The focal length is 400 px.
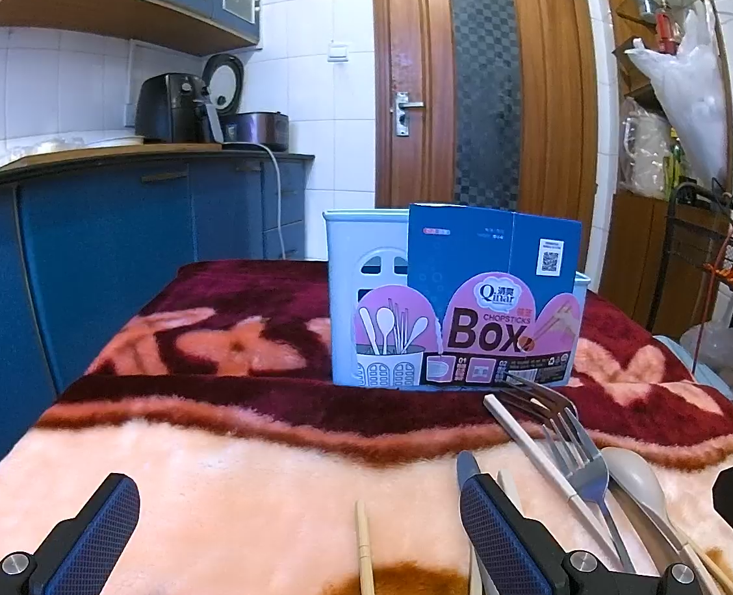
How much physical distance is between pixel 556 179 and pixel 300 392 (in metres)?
1.48

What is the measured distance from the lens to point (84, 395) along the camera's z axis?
0.702 ft

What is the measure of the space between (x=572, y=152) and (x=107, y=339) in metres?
1.60

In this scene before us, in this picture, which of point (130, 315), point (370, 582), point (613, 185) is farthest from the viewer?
point (613, 185)

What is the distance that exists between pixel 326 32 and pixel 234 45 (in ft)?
1.25

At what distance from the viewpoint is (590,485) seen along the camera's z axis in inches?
6.36

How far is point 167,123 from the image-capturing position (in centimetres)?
102.3

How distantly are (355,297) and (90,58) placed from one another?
4.520 feet

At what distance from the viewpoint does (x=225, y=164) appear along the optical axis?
100.8 centimetres

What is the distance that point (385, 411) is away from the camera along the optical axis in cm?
22.6

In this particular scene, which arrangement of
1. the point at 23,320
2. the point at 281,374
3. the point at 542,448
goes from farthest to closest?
the point at 23,320
the point at 281,374
the point at 542,448

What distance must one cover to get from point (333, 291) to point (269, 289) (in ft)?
0.65

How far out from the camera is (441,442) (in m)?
0.20

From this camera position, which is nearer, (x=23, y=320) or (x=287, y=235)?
(x=23, y=320)

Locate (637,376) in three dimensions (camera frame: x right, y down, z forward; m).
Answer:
(0.273, 0.063, 0.328)

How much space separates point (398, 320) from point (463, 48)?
1487 millimetres

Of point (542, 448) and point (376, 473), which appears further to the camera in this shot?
point (542, 448)

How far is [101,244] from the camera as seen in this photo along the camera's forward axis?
2.035 feet

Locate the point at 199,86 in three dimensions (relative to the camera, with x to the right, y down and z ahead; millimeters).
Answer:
(-495, -707, 1090)

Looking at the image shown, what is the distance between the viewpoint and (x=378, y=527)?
0.15 metres

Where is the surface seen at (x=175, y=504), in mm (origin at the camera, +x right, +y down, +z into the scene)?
(-83, 90, 144)

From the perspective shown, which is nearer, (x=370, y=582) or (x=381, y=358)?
(x=370, y=582)

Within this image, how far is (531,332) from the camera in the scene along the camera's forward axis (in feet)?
0.82
